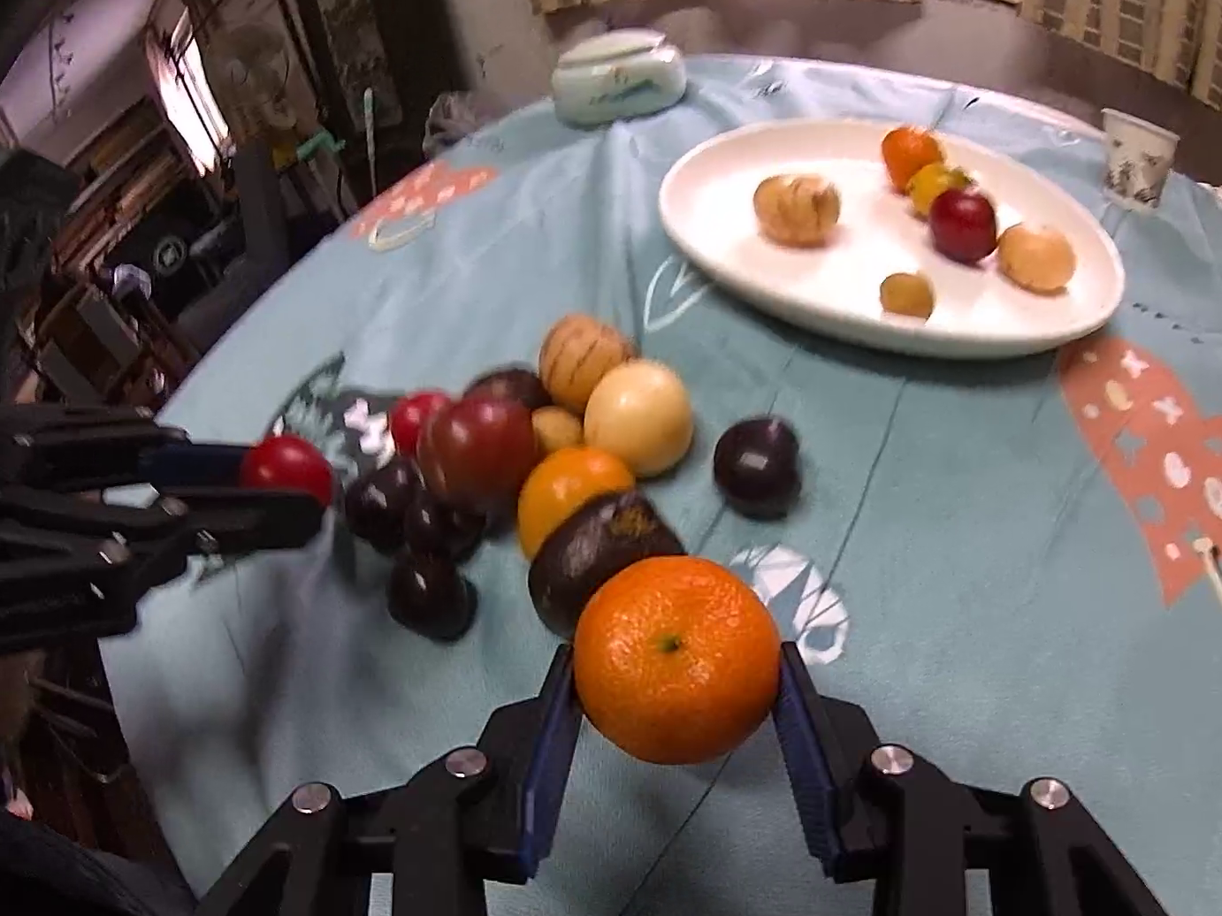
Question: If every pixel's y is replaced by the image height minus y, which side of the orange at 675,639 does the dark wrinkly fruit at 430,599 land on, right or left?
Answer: Left

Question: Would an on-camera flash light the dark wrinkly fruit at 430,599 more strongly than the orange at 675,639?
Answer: No

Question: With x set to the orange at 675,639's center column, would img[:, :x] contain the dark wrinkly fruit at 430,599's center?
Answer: Yes

